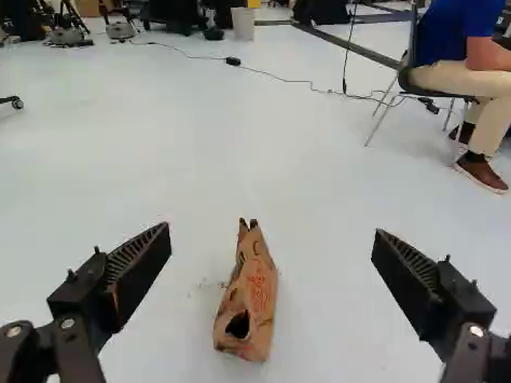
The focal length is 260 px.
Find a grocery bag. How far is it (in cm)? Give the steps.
Position in the image: (258, 292)
Edges: (240, 357), (255, 220)
Size in the image = √((255 − 240)² + (357 − 220)²) = 138 px
Physical size ≈ 42.7 cm
Depth = focal length × physical size ÷ size in the image = 260 × 42.7 ÷ 138 = 80.4 cm
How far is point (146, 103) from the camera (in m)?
2.247
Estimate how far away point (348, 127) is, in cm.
198.4
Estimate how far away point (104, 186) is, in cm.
144.4
